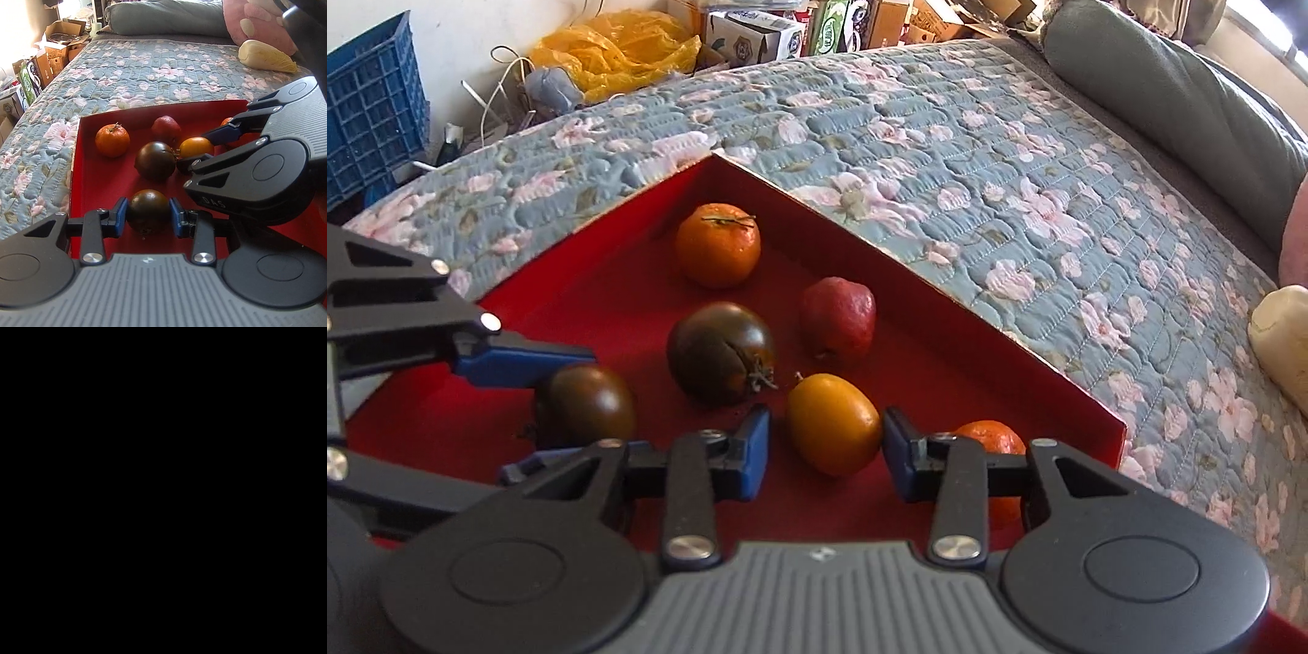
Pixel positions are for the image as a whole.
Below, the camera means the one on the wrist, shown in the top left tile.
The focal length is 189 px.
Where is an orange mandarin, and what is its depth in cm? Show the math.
Position in the image: (111, 139)
Edge pixels: (95, 145), (129, 137)
Span in pixels = √((129 − 95)² + (145 − 137)²) = 35 px
Real span ≈ 3.8 cm
Distance from the camera = focal length × real span ÷ span in pixels = 189 × 3.8 ÷ 35 = 20.5 cm
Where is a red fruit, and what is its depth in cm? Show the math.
Position in the image: (165, 126)
Edge pixels: (155, 139), (175, 120)
Span in pixels = √((175 − 155)² + (139 − 120)²) = 28 px
Real span ≈ 3.1 cm
Distance from the camera = focal length × real span ÷ span in pixels = 189 × 3.1 ÷ 28 = 20.9 cm
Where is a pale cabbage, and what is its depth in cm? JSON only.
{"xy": [266, 57], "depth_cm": 37.3}
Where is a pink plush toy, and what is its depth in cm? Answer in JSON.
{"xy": [256, 22], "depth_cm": 42.4}
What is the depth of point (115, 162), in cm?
20.6
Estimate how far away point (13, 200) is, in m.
0.169
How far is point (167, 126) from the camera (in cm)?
20.9
